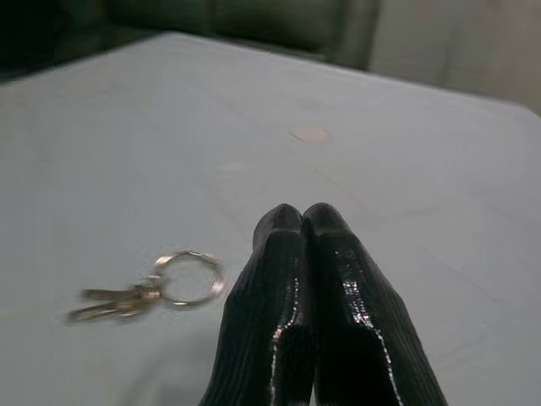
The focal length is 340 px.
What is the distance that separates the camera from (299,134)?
15.84 inches

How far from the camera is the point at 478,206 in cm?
32.3

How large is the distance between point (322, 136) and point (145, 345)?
1.002ft

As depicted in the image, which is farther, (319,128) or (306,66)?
(306,66)

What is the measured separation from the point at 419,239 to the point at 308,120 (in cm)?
23.1

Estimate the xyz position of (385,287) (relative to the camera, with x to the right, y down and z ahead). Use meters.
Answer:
(0.023, 0.017, 0.067)

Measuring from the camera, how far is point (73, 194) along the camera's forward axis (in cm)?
25.9

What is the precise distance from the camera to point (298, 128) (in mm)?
418

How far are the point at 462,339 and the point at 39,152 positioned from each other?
0.353 m

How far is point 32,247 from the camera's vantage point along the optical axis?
0.213m

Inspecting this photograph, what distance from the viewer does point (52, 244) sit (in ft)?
0.713

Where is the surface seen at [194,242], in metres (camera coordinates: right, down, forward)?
(-0.049, 0.028, 0.232)

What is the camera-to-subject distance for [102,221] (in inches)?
9.42

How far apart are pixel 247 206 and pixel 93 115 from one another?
224 mm

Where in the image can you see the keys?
(147, 291)

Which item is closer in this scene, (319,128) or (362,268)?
(362,268)

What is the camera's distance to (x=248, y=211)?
0.882 feet
